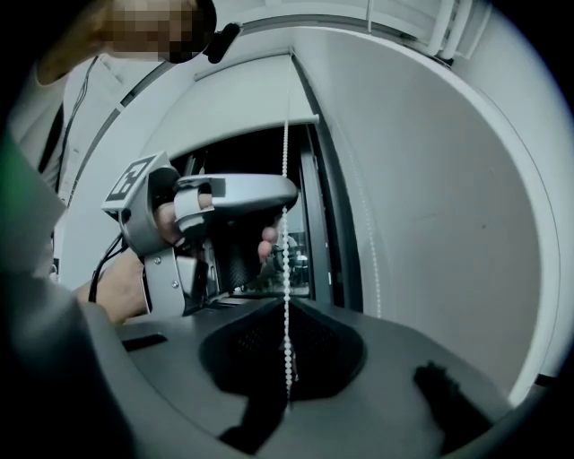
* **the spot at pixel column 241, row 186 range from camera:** 4.2 inches
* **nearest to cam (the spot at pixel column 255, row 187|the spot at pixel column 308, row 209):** the spot at pixel column 255, row 187
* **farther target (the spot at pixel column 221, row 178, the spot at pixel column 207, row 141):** the spot at pixel column 207, row 141
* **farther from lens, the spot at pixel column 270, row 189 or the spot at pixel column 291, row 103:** the spot at pixel column 291, row 103
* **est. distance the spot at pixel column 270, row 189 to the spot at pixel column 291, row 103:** 16.3 inches
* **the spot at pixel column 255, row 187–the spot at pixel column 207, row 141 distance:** 14.7 inches
